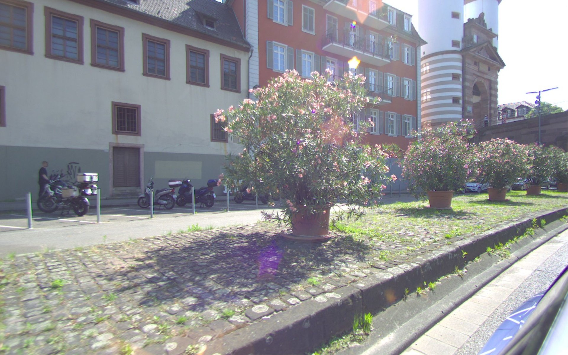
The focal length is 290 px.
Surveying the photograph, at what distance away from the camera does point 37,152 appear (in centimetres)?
1368

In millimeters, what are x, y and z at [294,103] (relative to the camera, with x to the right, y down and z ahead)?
(220, -1018, 4437)

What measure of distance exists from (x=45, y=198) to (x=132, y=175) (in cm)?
549

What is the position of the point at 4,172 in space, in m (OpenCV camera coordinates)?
(-12.19, -0.05, 13.00)

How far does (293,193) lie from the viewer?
170 inches

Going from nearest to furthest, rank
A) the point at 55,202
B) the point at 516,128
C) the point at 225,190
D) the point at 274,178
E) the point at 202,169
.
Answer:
1. the point at 274,178
2. the point at 225,190
3. the point at 55,202
4. the point at 202,169
5. the point at 516,128

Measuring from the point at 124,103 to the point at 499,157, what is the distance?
18.6 metres

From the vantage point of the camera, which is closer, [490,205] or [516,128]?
[490,205]

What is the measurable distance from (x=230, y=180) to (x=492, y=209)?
895 centimetres

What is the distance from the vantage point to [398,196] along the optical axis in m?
23.8

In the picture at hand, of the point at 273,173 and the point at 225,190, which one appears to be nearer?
the point at 273,173

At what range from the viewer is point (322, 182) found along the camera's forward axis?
4117 millimetres

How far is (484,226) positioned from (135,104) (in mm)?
16679

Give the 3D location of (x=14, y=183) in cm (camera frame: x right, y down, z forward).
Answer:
(-1192, 40, 1319)

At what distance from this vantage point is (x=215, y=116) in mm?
4456

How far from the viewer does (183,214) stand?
11691 millimetres

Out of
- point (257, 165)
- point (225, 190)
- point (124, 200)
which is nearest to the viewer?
point (225, 190)

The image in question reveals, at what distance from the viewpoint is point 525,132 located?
28866mm

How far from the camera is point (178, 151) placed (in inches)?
697

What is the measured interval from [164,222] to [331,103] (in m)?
7.68

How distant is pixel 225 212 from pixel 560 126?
31758 mm

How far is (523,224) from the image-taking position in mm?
6863

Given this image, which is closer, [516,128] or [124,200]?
[124,200]
